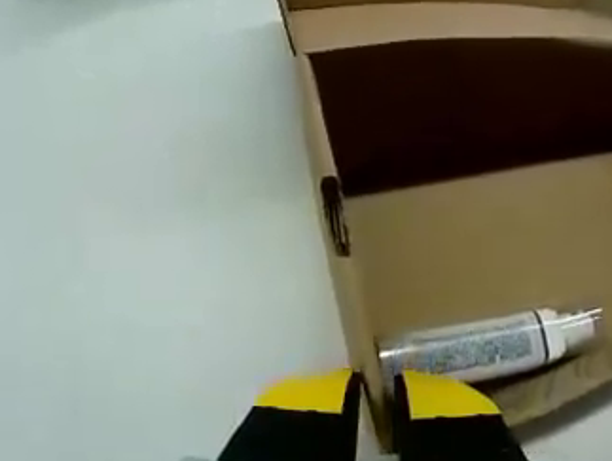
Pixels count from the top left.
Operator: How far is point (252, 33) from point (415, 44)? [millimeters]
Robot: ~183 millimeters
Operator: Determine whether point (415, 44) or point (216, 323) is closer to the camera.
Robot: point (415, 44)
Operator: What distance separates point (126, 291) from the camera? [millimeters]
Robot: ~217 millimeters
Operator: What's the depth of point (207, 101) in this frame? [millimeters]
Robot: ~267 millimeters
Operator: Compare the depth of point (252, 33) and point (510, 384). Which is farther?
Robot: point (252, 33)
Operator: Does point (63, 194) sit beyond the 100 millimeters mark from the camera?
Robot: yep
